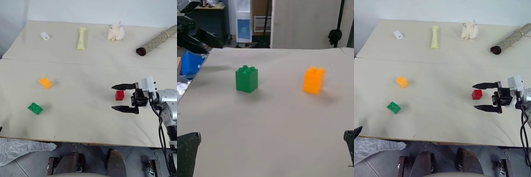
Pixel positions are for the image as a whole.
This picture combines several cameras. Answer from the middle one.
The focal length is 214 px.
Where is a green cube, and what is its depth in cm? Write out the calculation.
Position in the image: (247, 79)
Edges: (247, 65), (247, 92)
Apparent size = 92 - 65 = 27 px
Real size ≈ 4.9 cm
Distance from the camera = focal length × real size / apparent size = 214 × 4.9 / 27 = 38.8 cm
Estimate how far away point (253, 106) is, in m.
0.352
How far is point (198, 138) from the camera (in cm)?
10.0
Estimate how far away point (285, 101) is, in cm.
36.8
